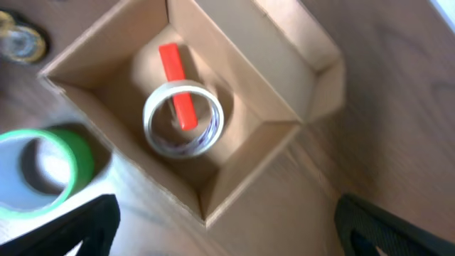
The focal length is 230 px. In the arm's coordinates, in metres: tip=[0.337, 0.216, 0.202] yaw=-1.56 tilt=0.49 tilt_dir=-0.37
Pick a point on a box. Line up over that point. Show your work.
Box: pixel (271, 70)
Spot straight below the gripper: (194, 157)
Error right in the image ≈ 0.071 m
Error up in the image ≈ 0.096 m
Image right, in the arm's axes = (cos(yaw), sin(yaw)) = (cos(-1.56), sin(-1.56)) = (0.011, -1.000)
Image up, in the arm's axes = (-sin(yaw), cos(yaw)) = (1.000, 0.011)
Move = error right × image right + error up × image up = 0.071 × (0.011, -1.000) + 0.096 × (1.000, 0.011) = (0.097, -0.070) m
Goal = tip + move = (0.337, 0.216) + (0.097, -0.070) = (0.434, 0.146) m
Length of the move = √(0.097² + (-0.070)²) = 0.120 m
Lined up before moving (within 0.02 m)? 0.120 ≥ 0.02, so no
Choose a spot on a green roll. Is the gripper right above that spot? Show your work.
Green roll: pixel (30, 196)
Spot straight below the gripper: (194, 157)
Error right in the image ≈ -0.189 m
Error up in the image ≈ -0.042 m
Image right, in the arm's axes = (cos(yaw), sin(yaw)) = (cos(-1.56), sin(-1.56)) = (0.011, -1.000)
Image up, in the arm's axes = (-sin(yaw), cos(yaw)) = (1.000, 0.011)
Move = error right × image right + error up × image up = -0.189 × (0.011, -1.000) + (-0.042) × (1.000, 0.011) = (-0.044, 0.189) m
Goal = tip + move = (0.337, 0.216) + (-0.044, 0.189) = (0.293, 0.405) m
Length of the move = √((-0.044)² + 0.189²) = 0.194 m
Lined up (within 0.02 m)? 0.194 ≥ 0.02, so no
